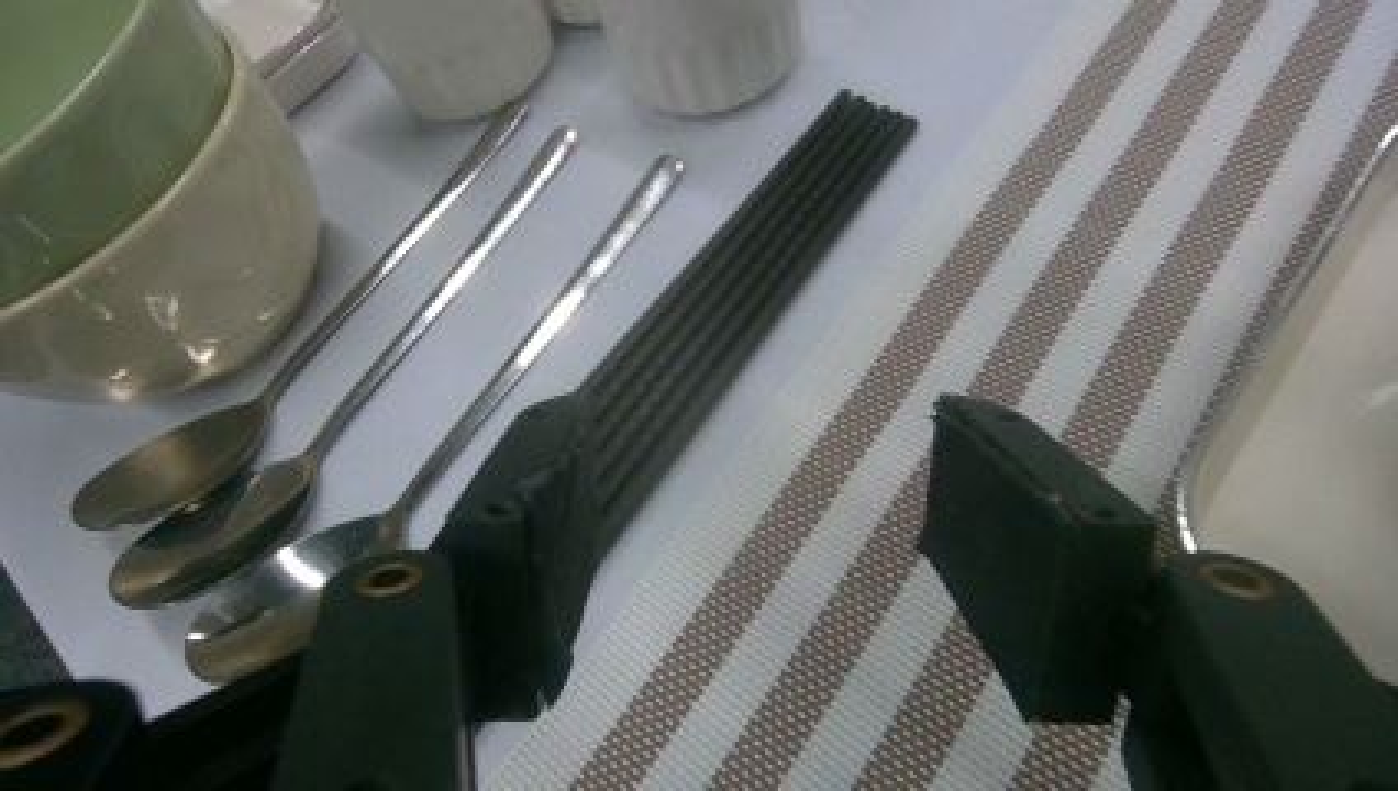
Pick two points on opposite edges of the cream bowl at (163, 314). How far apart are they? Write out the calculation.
Actual size ~ 9.0 cm
Opposite edges: (82, 396), (291, 133)
Size in pixels = sqrt((291 - 82)**2 + (396 - 133)**2) = 336 px
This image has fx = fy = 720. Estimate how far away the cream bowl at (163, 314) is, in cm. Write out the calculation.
Depth = focal length * actual size / size in pixels = 720 * 9.0 / 336 = 19.3 cm
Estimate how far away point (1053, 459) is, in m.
0.080
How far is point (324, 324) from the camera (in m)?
0.225
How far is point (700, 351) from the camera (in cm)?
18.9
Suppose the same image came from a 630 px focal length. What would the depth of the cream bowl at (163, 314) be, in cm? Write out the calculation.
Depth = focal length * actual size / size in pixels = 630 * 9.0 / 336 = 16.9 cm
